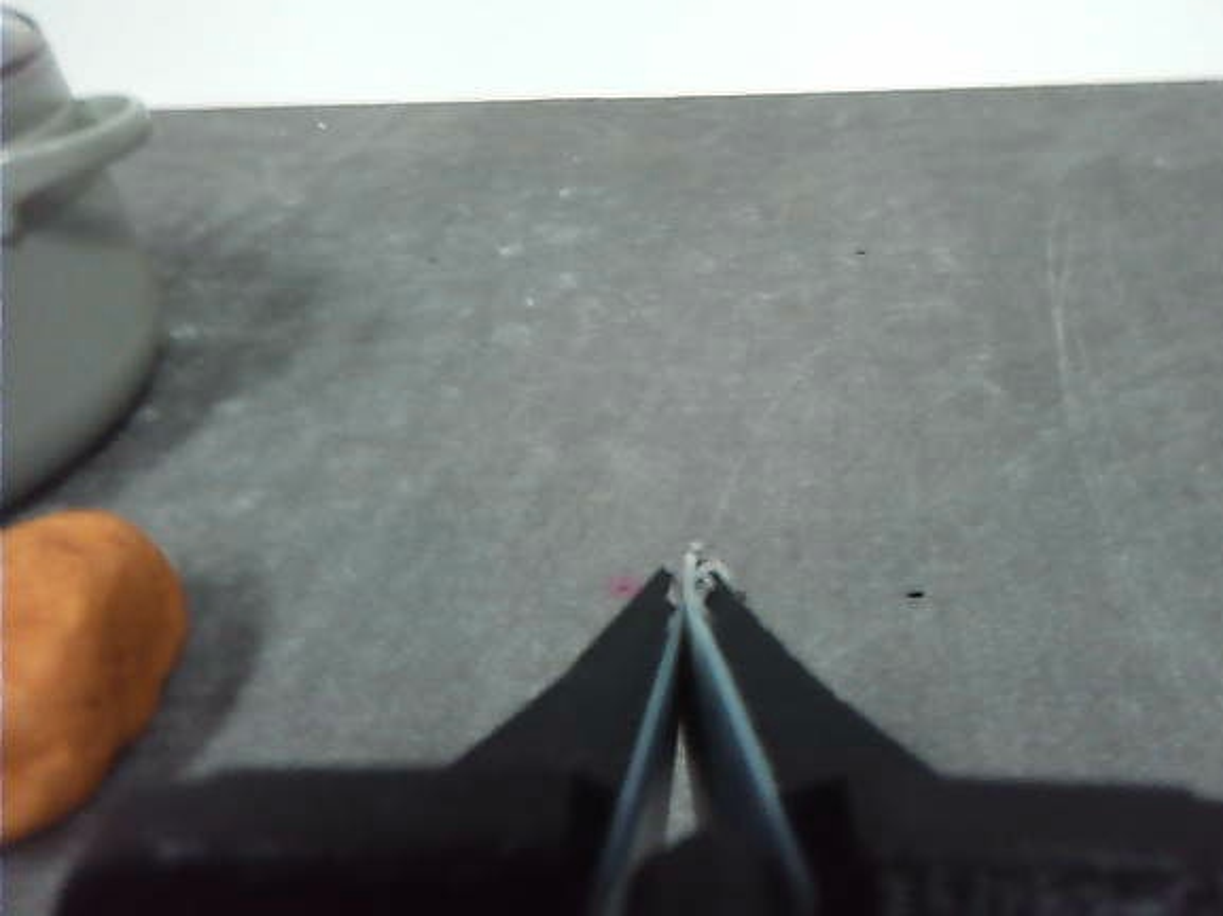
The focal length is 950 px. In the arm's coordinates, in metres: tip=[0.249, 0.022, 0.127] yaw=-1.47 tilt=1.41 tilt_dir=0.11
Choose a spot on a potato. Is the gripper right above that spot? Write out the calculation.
Potato: at (77, 662)
Where the gripper would land: below the picture
Gap right in the picture ≈ -0.148 m
Gap up in the picture ≈ 0.061 m
Picture right, in the arm's axes = (cos(yaw), sin(yaw)) = (cos(-1.47), sin(-1.47)) = (0.101, -0.995)
Picture up, in the arm's axes = (-sin(yaw), cos(yaw)) = (0.995, 0.101)
Move = gap right * picture right + gap up * picture up = -0.148 * (0.101, -0.995) + 0.061 * (0.995, 0.101) = (0.046, 0.153) m
Target = tip + move = (0.249, 0.022) + (0.046, 0.153) = (0.295, 0.175) m
Length of the move = sqrt(0.046^2 + 0.153^2) = 0.160 m
Lined up (within 0.02 m)? 0.160 >= 0.02, so no
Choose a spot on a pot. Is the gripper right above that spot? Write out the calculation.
Pot: at (64, 302)
Where the gripper would land: below the picture
Gap right in the picture ≈ -0.217 m
Gap up in the picture ≈ 0.198 m
Picture right, in the arm's axes = (cos(yaw), sin(yaw)) = (cos(-1.47), sin(-1.47)) = (0.101, -0.995)
Picture up, in the arm's axes = (-sin(yaw), cos(yaw)) = (0.995, 0.101)
Move = gap right * picture right + gap up * picture up = -0.217 * (0.101, -0.995) + 0.198 * (0.995, 0.101) = (0.175, 0.236) m
Target = tip + move = (0.249, 0.022) + (0.175, 0.236) = (0.424, 0.258) m
Length of the move = sqrt(0.175^2 + 0.236^2) = 0.294 m
Lined up (within 0.02 m)? 0.294 >= 0.02, so no
